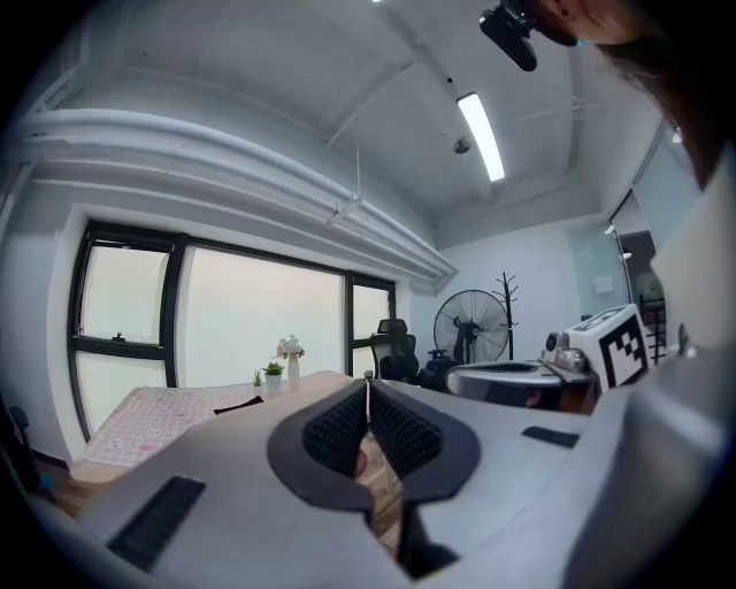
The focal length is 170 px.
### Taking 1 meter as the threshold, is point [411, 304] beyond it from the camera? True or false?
true

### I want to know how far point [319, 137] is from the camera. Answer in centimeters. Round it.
Depth: 157 centimeters.

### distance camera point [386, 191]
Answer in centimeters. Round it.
I'd estimate 240 centimeters.

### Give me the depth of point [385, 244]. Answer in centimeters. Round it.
Approximately 195 centimeters.

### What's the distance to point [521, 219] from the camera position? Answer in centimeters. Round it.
Looks like 226 centimeters.

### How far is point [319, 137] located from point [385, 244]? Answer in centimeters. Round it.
151 centimeters or so.

